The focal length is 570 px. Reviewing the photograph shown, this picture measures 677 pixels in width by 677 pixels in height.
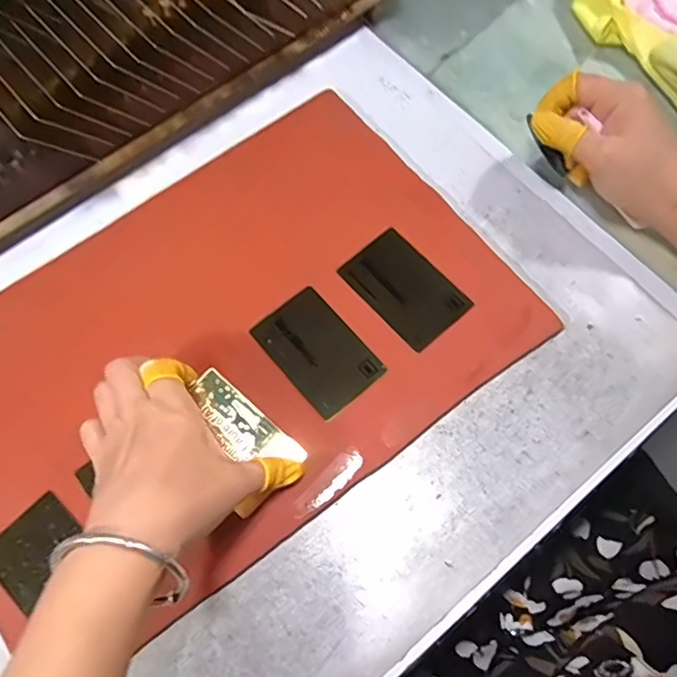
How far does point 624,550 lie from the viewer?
43.3 cm

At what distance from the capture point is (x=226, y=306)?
40.0 centimetres

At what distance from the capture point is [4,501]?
36.5 cm

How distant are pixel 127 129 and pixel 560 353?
0.329 metres

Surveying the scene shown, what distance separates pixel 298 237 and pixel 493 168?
15.7 cm

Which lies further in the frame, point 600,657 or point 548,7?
point 548,7

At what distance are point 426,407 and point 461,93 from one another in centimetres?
27.0

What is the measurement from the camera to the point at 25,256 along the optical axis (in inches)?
17.56

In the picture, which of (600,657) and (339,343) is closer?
(600,657)

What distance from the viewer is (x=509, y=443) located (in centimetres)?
34.9

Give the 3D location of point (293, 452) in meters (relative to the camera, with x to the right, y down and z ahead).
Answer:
(-0.027, 0.071, 0.352)

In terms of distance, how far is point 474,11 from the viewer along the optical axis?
1.649 feet

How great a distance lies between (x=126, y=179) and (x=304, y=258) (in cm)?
16.4

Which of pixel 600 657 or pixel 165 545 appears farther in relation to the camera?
pixel 165 545

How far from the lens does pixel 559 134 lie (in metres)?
0.381

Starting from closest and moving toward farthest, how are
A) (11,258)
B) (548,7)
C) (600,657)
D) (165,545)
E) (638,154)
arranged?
(600,657) < (165,545) < (638,154) < (11,258) < (548,7)

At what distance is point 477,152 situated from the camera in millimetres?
441

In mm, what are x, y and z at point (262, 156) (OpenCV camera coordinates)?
(-54, -132, 435)

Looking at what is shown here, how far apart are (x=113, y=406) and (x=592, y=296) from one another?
12.24 inches

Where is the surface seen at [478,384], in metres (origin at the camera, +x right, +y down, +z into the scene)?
(0.092, 0.030, 0.365)

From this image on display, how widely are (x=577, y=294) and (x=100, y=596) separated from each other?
33.1 cm

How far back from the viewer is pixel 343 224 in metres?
0.415

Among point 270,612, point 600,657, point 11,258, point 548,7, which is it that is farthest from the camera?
point 548,7
